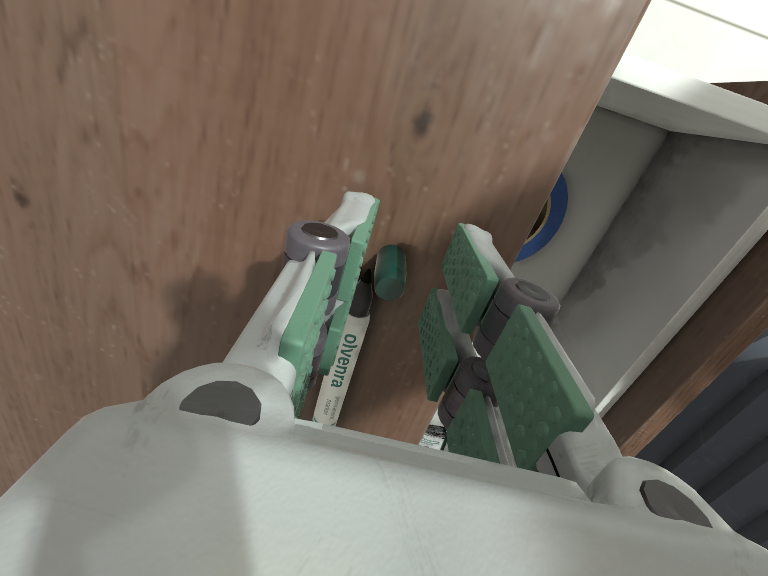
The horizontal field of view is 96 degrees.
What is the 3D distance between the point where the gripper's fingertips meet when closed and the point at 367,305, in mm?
60

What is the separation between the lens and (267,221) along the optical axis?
17.8cm

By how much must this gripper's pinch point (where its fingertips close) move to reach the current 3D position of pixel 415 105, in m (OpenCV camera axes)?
(0.008, -0.079, 0.021)

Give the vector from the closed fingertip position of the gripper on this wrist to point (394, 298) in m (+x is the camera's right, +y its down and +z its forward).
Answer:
(-0.001, 0.005, 0.029)

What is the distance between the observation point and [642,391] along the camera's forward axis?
28.2 centimetres

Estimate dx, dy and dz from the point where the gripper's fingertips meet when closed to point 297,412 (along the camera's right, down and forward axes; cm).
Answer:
(-2.6, 2.9, -4.8)

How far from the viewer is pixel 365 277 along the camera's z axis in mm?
181

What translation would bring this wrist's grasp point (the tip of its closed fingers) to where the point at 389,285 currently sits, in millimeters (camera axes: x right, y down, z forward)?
(-4, -1, 26)

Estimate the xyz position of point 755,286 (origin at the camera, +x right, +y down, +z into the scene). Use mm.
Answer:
(240, -1, 223)

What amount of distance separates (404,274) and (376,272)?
0.01 m

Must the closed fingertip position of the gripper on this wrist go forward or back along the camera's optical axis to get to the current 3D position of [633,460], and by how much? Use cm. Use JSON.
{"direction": "back", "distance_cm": 8.0}

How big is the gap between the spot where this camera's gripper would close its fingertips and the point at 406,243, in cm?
5.7

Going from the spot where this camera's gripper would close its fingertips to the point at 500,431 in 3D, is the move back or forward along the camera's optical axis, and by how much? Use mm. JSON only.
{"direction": "back", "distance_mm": 34}

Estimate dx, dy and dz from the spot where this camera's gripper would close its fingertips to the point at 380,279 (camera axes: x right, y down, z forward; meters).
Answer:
(-0.008, -0.004, 0.025)

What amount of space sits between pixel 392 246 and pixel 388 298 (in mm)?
34

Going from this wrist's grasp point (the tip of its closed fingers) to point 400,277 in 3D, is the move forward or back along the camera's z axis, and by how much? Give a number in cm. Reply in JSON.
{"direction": "forward", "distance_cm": 2.6}

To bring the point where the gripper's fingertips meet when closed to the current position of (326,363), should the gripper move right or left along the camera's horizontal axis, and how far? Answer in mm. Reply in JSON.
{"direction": "left", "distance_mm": 25}

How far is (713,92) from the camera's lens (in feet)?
0.62

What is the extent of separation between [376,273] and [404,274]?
1.3cm

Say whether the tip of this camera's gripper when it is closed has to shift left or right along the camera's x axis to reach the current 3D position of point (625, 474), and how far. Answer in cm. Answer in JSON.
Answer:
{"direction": "right", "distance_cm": 2.6}
